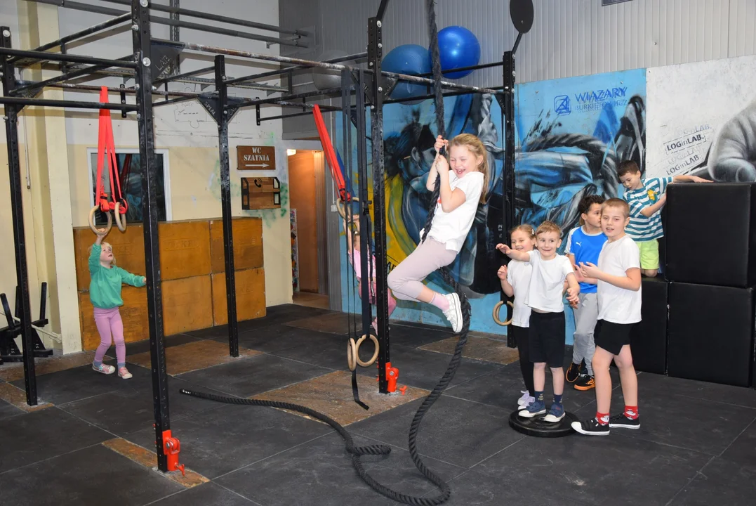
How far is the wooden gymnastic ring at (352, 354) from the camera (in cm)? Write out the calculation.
Opposite edges: (351, 338), (351, 370)
Physical size ~ 21.7 cm
Apparent size = 370 - 338 = 32 px
Focal length ~ 640 px
Distance = focal length * physical size / apparent size = 640 * 21.7 / 32 = 434.0 cm
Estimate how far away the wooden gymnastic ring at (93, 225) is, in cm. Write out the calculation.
Opposite edges: (97, 206), (98, 236)
Physical size ~ 23.3 cm
Apparent size = sqrt((98 - 97)**2 + (236 - 206)**2) = 30 px
Distance = focal length * physical size / apparent size = 640 * 23.3 / 30 = 497.1 cm
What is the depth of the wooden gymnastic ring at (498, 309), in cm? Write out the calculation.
Opposite edges: (502, 300), (502, 326)
Physical size ~ 19.7 cm
Apparent size = 326 - 300 = 26 px
Distance = focal length * physical size / apparent size = 640 * 19.7 / 26 = 484.9 cm
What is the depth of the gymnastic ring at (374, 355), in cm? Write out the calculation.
Opposite edges: (366, 334), (366, 366)
Physical size ~ 22.1 cm
Apparent size = 366 - 334 = 32 px
Distance = focal length * physical size / apparent size = 640 * 22.1 / 32 = 442.0 cm
